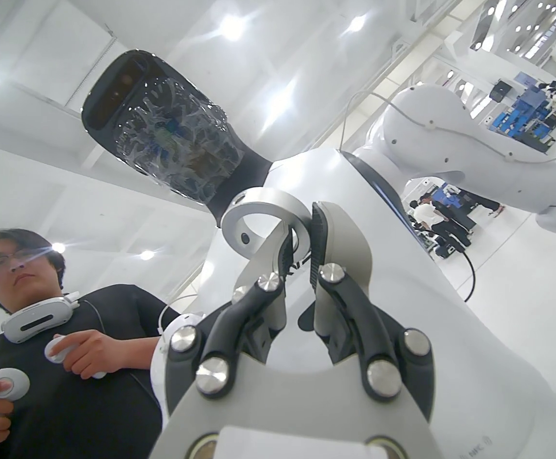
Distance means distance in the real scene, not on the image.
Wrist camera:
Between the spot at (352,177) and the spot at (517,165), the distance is 22.3 cm.
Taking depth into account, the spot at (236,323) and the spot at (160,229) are 405.2 cm apart.
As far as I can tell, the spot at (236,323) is 7.5 cm from the camera.
